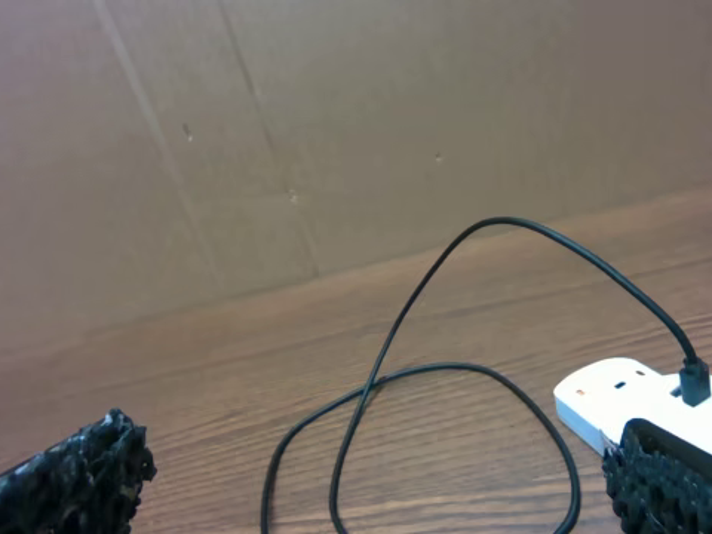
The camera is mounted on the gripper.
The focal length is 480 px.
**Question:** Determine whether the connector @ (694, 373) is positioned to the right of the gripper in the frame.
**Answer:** yes

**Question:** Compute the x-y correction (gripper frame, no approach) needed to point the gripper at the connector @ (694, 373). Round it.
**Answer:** right by 6 inches; down by 3 inches

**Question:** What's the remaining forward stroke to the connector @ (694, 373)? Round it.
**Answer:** 5 inches

